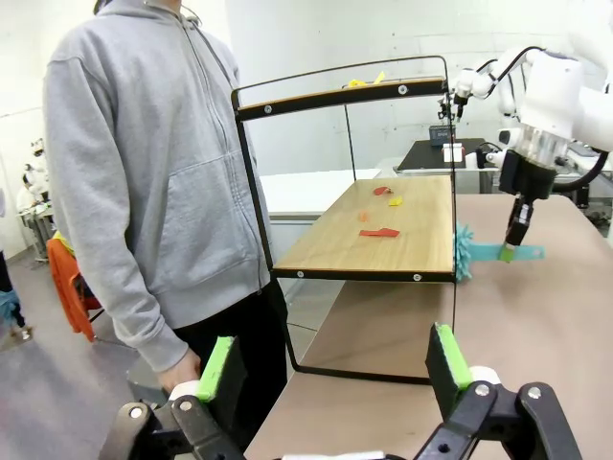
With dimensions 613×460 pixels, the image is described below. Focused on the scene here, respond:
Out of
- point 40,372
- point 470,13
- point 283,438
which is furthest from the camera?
point 470,13

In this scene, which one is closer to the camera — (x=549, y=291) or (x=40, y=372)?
(x=549, y=291)

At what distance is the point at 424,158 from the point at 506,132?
1.646m

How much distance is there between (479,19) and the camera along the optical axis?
2.709 metres

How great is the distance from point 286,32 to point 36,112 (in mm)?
4307

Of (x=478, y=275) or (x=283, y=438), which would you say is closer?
(x=283, y=438)

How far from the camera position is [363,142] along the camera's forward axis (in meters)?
3.616

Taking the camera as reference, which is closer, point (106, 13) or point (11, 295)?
point (106, 13)

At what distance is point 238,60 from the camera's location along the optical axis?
1.878 metres

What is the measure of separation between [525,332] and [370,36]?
353.7 centimetres

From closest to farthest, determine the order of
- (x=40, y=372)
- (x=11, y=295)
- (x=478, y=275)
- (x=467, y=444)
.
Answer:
1. (x=467, y=444)
2. (x=478, y=275)
3. (x=40, y=372)
4. (x=11, y=295)

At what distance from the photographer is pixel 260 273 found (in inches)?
26.18

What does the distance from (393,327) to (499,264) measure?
0.279 meters

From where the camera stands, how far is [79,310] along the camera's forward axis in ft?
5.861

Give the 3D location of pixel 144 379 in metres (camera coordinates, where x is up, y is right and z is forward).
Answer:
(-0.513, -0.583, 1.076)

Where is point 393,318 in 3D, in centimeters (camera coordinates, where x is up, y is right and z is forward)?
(-13.1, 13.5, 52.4)

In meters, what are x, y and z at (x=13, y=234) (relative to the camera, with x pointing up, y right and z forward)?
(0.016, -4.318, 3.802)

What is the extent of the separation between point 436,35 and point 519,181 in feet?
10.835

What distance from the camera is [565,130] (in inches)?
15.49

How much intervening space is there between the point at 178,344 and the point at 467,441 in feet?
1.641

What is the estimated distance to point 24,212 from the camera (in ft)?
11.027

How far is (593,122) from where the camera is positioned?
36.7cm

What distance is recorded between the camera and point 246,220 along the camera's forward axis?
62.6 centimetres
